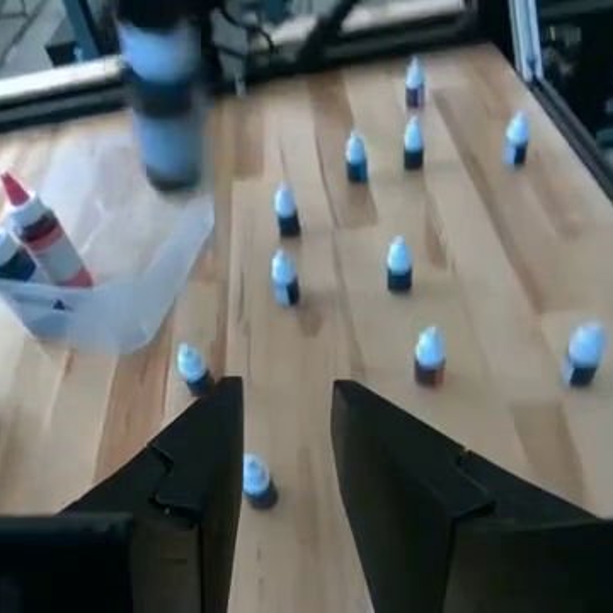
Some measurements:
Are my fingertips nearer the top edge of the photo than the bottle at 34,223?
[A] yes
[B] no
B
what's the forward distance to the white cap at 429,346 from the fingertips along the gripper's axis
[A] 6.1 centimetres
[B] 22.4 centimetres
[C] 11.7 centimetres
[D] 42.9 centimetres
B
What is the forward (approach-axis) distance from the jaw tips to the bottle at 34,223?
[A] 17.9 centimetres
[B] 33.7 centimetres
B
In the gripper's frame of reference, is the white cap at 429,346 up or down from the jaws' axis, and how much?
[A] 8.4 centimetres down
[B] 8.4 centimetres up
A
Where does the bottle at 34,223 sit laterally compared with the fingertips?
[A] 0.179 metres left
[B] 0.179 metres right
A
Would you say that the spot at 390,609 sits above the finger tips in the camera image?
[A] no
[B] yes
A
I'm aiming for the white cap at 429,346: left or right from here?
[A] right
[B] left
A
